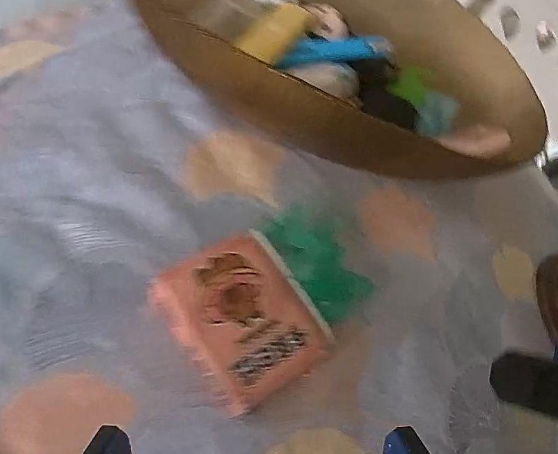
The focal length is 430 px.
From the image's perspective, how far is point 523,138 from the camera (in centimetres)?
21.8

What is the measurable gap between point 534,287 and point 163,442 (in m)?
0.246

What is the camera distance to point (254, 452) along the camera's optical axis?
13.6 centimetres

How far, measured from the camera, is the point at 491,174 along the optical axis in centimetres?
17.8

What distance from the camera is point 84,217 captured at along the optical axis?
16.4 cm

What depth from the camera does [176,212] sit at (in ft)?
0.589

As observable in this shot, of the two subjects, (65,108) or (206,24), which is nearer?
(65,108)

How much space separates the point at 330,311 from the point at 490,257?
5.34 inches

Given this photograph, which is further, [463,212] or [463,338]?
[463,212]

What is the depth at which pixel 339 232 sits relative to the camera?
20.5 cm

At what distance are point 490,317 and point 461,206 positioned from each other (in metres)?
0.075

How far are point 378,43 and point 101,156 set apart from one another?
0.175m

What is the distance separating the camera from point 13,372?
121mm

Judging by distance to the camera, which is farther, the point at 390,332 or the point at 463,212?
the point at 463,212

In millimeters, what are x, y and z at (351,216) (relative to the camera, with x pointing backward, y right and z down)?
(-215, 37, -6)

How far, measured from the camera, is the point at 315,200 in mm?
212

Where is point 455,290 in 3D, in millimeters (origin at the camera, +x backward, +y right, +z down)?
(-215, 95, 31)

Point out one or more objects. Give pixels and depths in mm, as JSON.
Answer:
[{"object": "box", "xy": [239, 322], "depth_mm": 142}, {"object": "bowl", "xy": [467, 30], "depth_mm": 288}]
